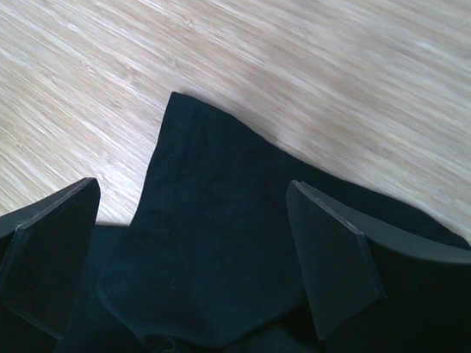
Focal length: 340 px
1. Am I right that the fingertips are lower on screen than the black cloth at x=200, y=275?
no
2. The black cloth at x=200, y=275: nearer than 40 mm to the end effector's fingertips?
no
